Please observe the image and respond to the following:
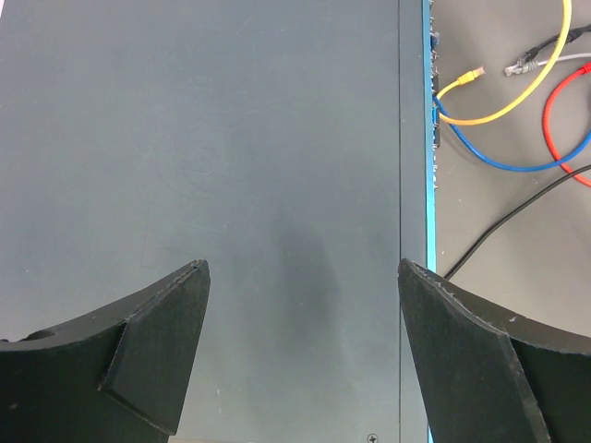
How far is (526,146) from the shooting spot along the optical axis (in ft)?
1.717

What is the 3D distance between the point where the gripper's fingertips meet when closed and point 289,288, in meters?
0.064

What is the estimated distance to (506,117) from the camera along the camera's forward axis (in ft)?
1.750

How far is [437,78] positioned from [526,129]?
0.152m

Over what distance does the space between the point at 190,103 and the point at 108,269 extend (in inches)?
4.50

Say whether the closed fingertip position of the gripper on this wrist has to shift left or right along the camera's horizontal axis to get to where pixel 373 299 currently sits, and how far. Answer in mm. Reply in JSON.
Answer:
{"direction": "right", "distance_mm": 41}

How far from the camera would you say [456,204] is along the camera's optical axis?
0.517 metres

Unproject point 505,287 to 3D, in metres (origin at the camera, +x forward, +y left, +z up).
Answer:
(0.491, -0.282, -0.090)

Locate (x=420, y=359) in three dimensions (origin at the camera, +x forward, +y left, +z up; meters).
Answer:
(0.120, -0.040, -0.046)

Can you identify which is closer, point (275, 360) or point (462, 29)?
point (275, 360)

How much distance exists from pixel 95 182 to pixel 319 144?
5.57 inches

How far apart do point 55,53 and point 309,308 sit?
23.8 cm

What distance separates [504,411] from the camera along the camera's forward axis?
7.1cm

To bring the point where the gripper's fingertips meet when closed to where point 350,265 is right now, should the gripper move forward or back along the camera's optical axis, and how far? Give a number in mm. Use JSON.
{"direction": "forward", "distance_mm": 62}

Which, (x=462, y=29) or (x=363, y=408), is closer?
(x=363, y=408)

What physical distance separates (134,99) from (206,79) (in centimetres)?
4.8

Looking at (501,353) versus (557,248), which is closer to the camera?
(501,353)

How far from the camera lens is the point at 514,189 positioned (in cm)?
51.4

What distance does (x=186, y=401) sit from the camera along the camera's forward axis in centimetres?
19.9

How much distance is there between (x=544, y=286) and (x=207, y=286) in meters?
0.508

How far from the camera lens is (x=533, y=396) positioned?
6.2 cm

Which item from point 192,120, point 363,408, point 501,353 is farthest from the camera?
point 192,120

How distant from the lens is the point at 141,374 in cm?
8.7

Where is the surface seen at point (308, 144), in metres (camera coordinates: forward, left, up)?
(0.224, -0.005, 0.048)

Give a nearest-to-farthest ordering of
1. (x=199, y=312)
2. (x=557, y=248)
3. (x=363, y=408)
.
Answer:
(x=199, y=312), (x=363, y=408), (x=557, y=248)

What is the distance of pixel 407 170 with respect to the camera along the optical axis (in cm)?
21.9

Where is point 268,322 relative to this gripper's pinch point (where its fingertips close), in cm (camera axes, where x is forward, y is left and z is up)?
(5.7, 1.9, -3.8)
